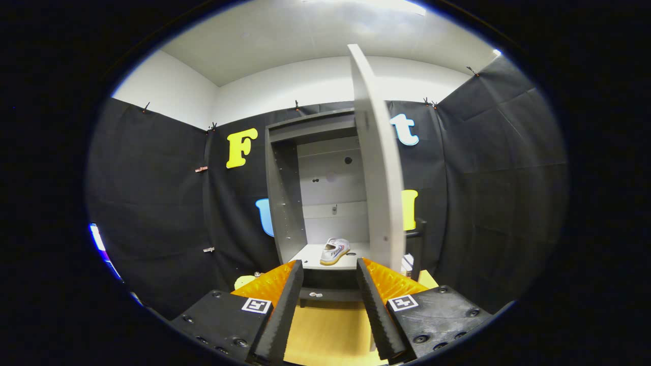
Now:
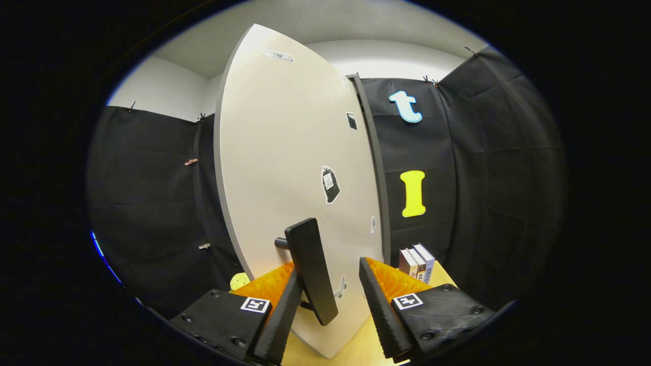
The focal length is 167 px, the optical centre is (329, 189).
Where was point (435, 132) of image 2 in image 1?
[430, 154]
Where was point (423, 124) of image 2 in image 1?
[419, 147]
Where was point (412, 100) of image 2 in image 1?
[410, 123]
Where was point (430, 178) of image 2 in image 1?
[423, 197]
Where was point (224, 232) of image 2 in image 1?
[228, 237]
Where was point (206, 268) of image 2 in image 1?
[209, 270]
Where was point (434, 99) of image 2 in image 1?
[431, 122]
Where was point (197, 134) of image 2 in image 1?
[208, 142]
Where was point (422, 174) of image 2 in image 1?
[415, 193]
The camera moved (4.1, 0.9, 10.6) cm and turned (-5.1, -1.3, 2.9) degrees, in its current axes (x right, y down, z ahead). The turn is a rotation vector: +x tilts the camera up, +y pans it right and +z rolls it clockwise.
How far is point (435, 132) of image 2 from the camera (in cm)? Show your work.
Same point in image 1: (430, 154)
Lens distortion: too large to triangulate
Estimated depth ≈ 81.1 cm
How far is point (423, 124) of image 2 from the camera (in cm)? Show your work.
Same point in image 1: (419, 147)
Lens distortion: too large to triangulate
Estimated depth ≈ 82.7 cm
